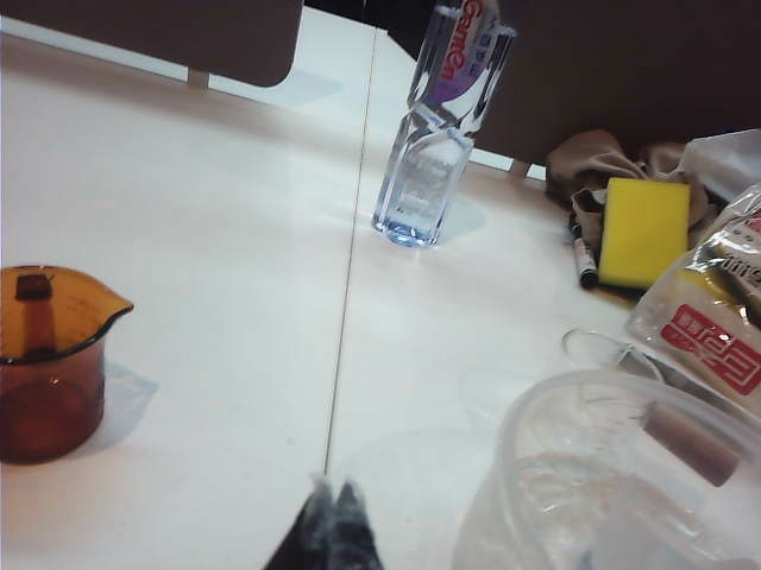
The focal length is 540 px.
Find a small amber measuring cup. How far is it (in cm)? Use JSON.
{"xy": [60, 311], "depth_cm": 23.4}
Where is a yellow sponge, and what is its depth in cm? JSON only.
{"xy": [646, 222], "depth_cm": 48.4}
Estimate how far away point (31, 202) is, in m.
0.364
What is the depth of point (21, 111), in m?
0.465
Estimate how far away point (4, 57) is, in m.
0.544
